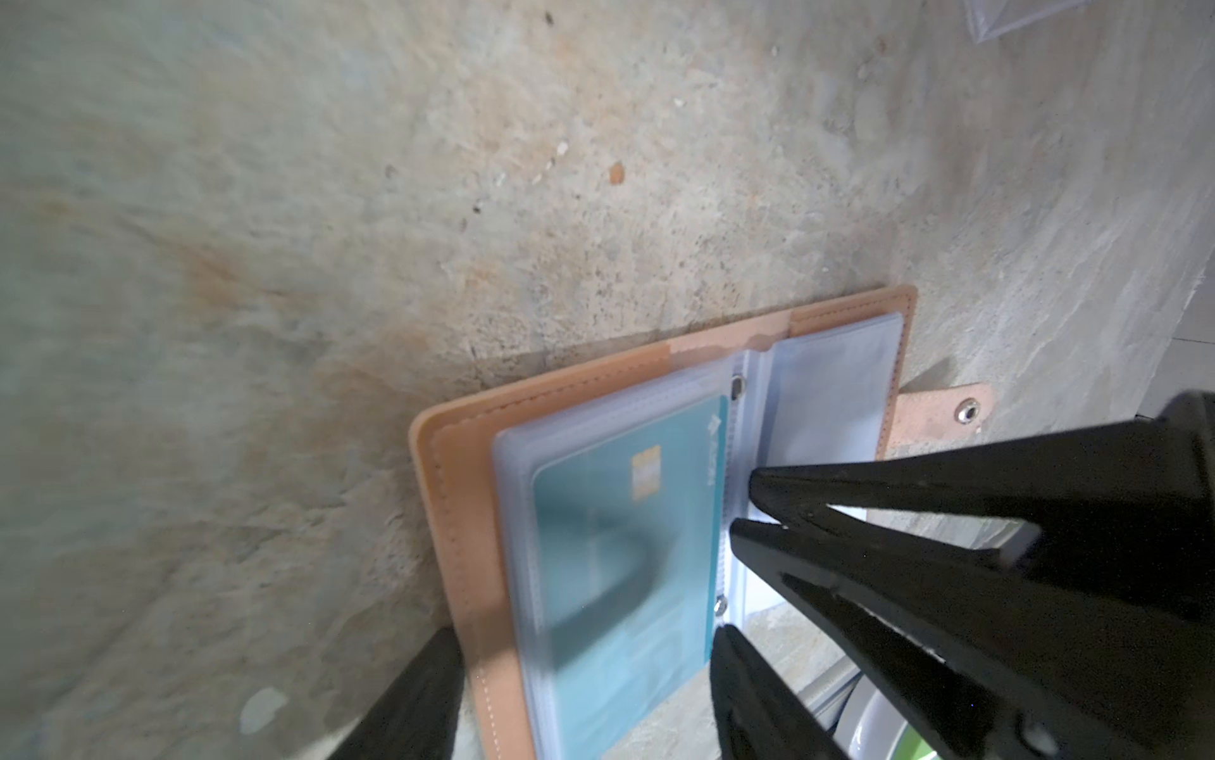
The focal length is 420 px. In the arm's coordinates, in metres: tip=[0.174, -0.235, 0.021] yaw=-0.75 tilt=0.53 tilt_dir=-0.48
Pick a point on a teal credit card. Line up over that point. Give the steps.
Teal credit card: pixel (630, 497)
Going straight down, the gripper lands at: (563, 618)
Error right in the picture ≈ 0.018 m
Error up in the picture ≈ 0.026 m
Picture right, in the arm's axes = (cos(yaw), sin(yaw)) = (cos(-0.75), sin(-0.75)) = (0.732, -0.682)
Picture up, in the arm's axes = (-sin(yaw), cos(yaw)) = (0.682, 0.732)
Move = error right × picture right + error up × picture up = 0.018 × (0.732, -0.682) + 0.026 × (0.682, 0.732) = (0.031, 0.007) m
New position = tip + move = (0.174, -0.235) + (0.031, 0.007) = (0.205, -0.228) m
Distance to move = √(0.031² + 0.007²) = 0.032 m
Lined up before the move (within 0.02 m)? 0.032 ≥ 0.02, so no
